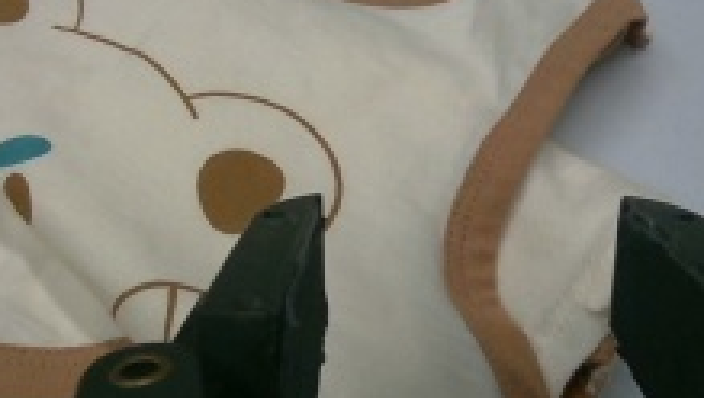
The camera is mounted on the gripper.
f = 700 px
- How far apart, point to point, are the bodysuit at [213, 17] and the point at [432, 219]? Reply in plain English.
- The real-world distance between the bodysuit at [213, 17] and the point at [432, 219] is approximately 9.0 centimeters.
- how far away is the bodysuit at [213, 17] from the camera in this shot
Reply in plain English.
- The depth of the bodysuit at [213, 17] is 19.8 centimeters.
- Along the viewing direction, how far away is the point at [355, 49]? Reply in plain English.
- The estimated depth of the point at [355, 49] from the camera is 18.9 centimeters.
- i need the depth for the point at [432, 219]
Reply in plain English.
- The point at [432, 219] appears at a camera distance of 15.2 centimeters.
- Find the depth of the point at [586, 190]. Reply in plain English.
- The point at [586, 190] appears at a camera distance of 15.2 centimeters.
